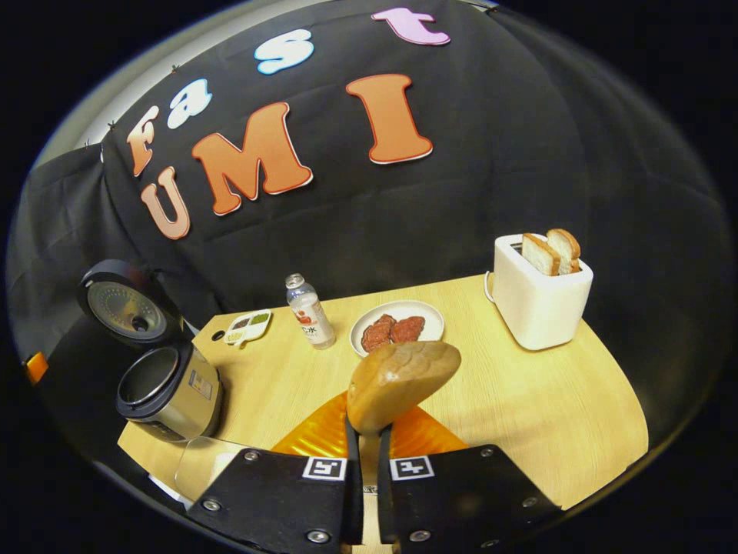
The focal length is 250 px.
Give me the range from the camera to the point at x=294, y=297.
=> 47.5 centimetres.
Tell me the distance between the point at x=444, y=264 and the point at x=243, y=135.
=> 72.8 centimetres.
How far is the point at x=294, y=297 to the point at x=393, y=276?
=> 33.5 centimetres.
